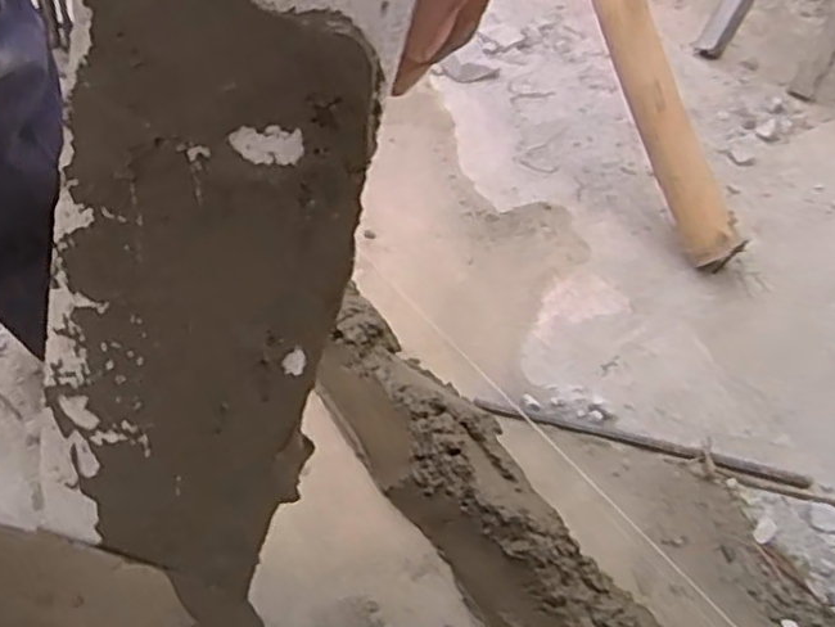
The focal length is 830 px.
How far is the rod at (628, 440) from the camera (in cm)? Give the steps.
Endpoints: (473, 400), (812, 483)
True size: about 35.4 cm
Size in pixels = sqrt((812 - 473)^2 + (483 - 400)^2) = 349 px
Distance = focal length * true size / size in pixels = 830 * 35.4 / 349 = 84.2 cm
